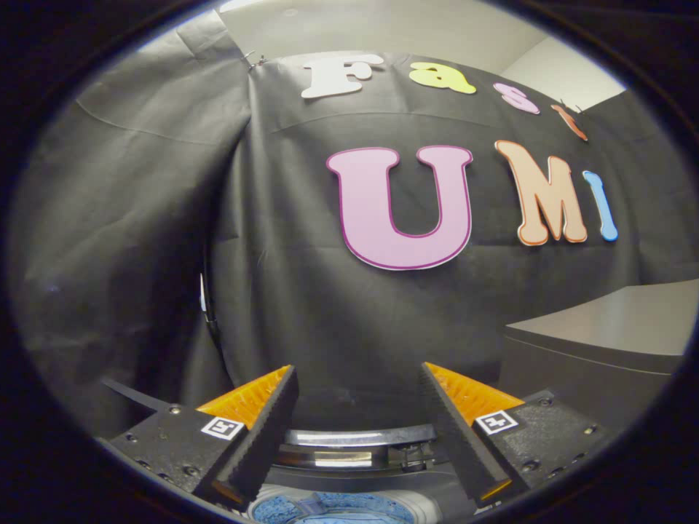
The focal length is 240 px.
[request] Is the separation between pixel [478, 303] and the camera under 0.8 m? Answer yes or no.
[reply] yes
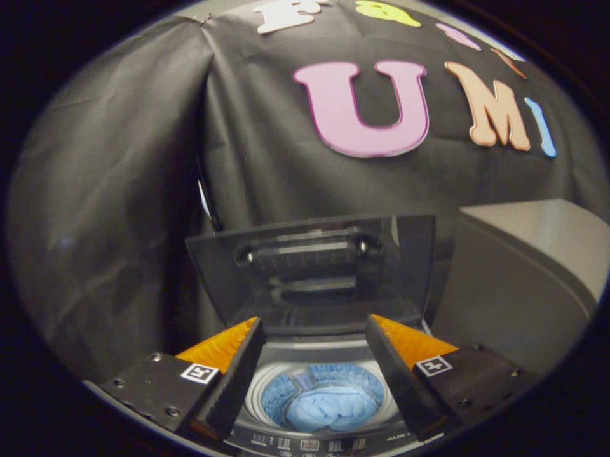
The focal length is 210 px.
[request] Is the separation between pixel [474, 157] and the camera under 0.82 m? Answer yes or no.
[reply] yes
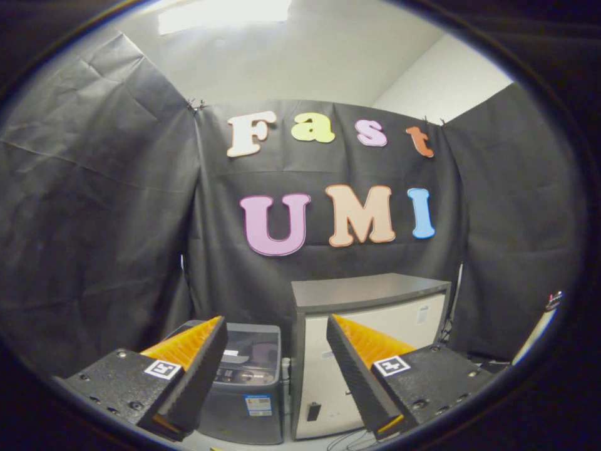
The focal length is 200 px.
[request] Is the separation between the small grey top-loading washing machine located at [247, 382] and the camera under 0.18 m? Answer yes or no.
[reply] no
